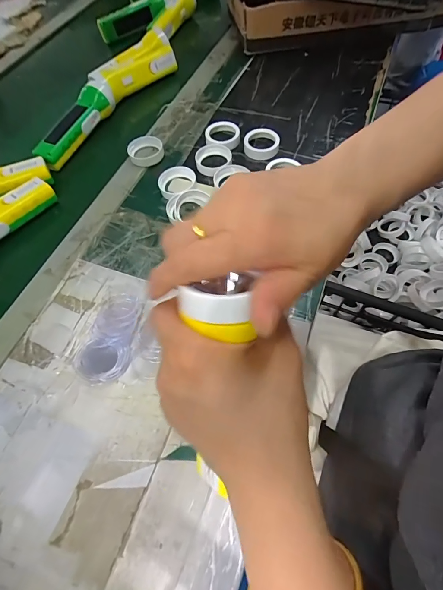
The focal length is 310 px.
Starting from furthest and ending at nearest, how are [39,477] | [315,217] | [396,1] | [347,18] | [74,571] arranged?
[347,18] > [396,1] > [39,477] > [74,571] > [315,217]

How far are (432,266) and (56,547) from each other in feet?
2.21

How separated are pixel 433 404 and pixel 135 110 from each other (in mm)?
659

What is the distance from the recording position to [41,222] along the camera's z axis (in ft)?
1.47

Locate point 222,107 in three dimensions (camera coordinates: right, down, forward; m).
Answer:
(0.001, -0.321, 0.534)

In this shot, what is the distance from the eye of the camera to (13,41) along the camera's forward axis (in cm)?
69.9

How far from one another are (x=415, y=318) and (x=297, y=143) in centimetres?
31.9

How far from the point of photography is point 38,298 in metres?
0.38

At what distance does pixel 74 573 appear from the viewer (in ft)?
0.83

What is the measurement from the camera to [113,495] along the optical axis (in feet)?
0.91

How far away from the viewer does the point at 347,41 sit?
0.60 metres

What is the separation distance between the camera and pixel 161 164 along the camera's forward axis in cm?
48.2

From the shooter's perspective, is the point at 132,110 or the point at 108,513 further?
the point at 132,110

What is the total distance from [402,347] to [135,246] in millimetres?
377

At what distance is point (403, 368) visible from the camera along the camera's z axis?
34.8 cm

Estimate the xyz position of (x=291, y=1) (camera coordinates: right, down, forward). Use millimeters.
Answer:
(117, -493, 525)

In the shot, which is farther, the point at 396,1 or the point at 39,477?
the point at 396,1

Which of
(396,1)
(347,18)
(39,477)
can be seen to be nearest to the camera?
(39,477)

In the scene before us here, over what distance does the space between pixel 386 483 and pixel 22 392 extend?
1.190 feet

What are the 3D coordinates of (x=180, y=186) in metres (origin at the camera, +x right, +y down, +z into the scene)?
(-0.062, -0.163, 0.470)

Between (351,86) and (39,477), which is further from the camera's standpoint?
(351,86)

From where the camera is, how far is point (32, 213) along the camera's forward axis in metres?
0.43

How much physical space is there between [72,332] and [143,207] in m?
0.20
